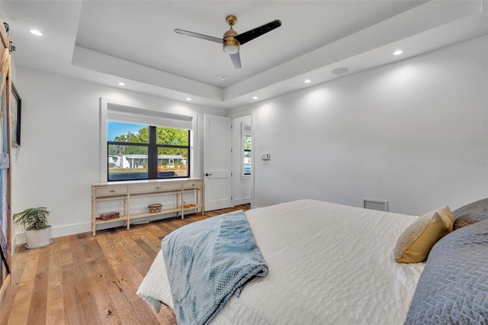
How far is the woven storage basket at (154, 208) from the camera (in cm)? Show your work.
Edges: (147, 207), (162, 206)
Actual size ≈ 28.4 cm
Size in the image = √((162 - 147)² + (207 - 206)²) = 15 px
Focal length ≈ 210 px
Depth = focal length × actual size / size in the image = 210 × 28.4 / 15 = 397.6 cm
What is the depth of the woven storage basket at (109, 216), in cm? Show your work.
Edges: (99, 218), (119, 214)
Actual size ≈ 35.5 cm
Size in the image = √((119 - 99)² + (218 - 214)²) = 20 px
Depth = focal length × actual size / size in the image = 210 × 35.5 / 20 = 372.8 cm
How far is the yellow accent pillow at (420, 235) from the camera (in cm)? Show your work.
Edges: (448, 207), (398, 262)
Actual size ≈ 37.9 cm
Size in the image = √((448 - 398)² + (262 - 207)²) = 74 px
Depth = focal length × actual size / size in the image = 210 × 37.9 / 74 = 107.6 cm
